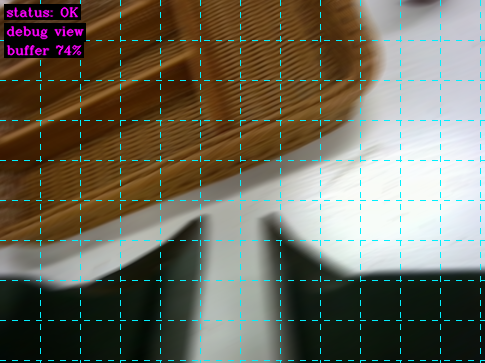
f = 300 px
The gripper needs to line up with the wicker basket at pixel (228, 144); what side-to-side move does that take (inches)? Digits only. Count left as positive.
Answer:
0.2
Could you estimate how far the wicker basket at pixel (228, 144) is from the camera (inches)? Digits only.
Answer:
8.6
